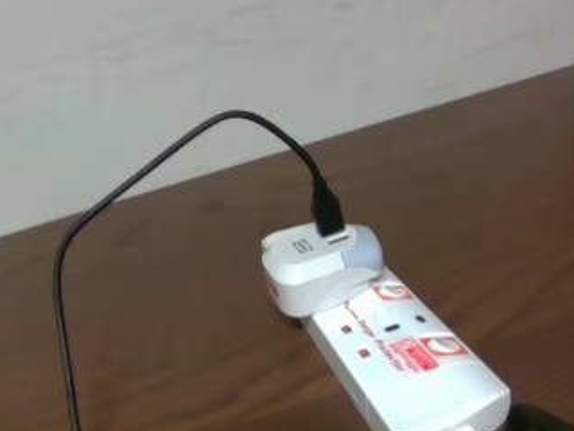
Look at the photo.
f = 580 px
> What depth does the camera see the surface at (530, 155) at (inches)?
I'd estimate 21.4 in.
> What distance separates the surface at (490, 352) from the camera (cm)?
Looks like 34.3 cm.
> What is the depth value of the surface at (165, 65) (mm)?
I'd estimate 558 mm.
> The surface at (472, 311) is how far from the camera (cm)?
Looks like 37.5 cm.
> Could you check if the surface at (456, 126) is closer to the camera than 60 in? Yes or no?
Yes
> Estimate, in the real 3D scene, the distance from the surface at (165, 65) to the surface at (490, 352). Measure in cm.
About 38.4 cm apart.
